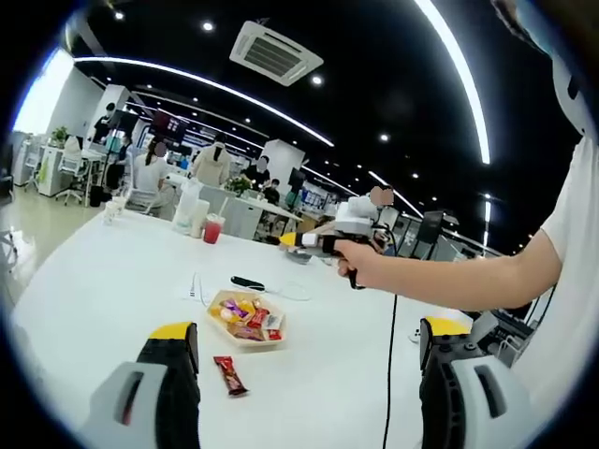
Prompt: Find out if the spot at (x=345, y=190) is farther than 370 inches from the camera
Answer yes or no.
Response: No

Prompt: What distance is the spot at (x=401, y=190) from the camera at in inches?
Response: Approx. 211.9 inches

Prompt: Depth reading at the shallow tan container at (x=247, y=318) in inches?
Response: Approx. 17.9 inches

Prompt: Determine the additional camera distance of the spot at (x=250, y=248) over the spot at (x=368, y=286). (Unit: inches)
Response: Approx. 27.5 inches

